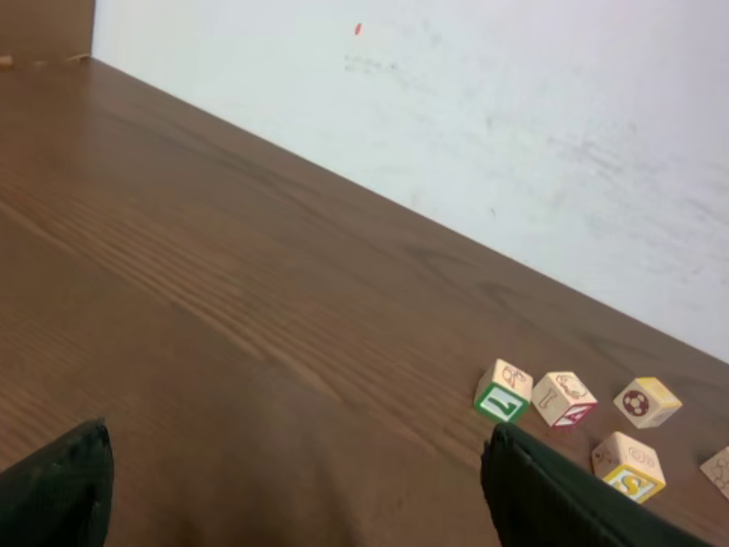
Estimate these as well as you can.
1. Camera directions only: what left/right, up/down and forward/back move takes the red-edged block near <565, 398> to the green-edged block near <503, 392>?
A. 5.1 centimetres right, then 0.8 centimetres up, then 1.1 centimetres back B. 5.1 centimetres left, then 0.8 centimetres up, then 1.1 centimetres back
B
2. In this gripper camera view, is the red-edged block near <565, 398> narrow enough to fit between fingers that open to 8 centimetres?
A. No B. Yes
B
